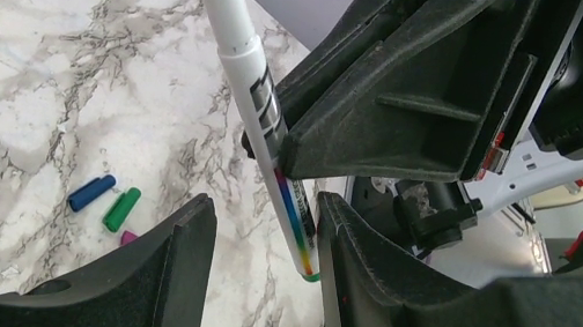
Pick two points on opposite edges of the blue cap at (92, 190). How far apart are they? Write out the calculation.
Actual span ≈ 4.0 cm
Opposite edges: (69, 206), (112, 177)
Apparent span = √((112 - 69)² + (206 - 177)²) = 52 px
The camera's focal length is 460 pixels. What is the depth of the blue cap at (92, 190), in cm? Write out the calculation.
Distance from the camera = focal length × actual span / apparent span = 460 × 4.0 / 52 = 35.4 cm
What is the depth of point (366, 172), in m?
0.141
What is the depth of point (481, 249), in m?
0.779
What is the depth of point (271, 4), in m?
0.702
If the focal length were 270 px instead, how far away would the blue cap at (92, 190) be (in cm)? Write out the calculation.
Distance from the camera = focal length × actual span / apparent span = 270 × 4.0 / 52 = 20.8 cm
